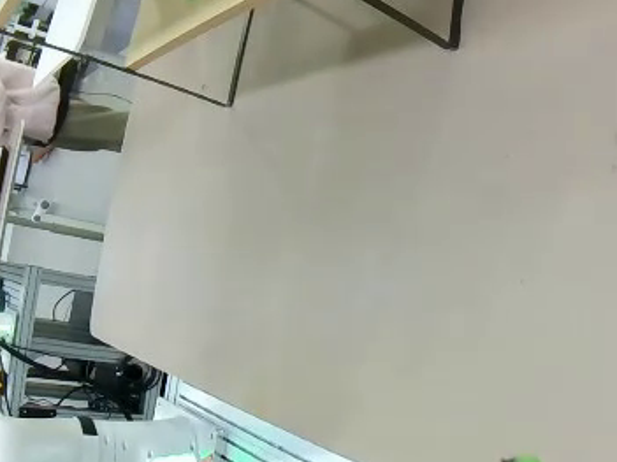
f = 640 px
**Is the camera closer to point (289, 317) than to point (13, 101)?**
yes

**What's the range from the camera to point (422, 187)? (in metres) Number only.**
0.545

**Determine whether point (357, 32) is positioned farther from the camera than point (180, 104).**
no

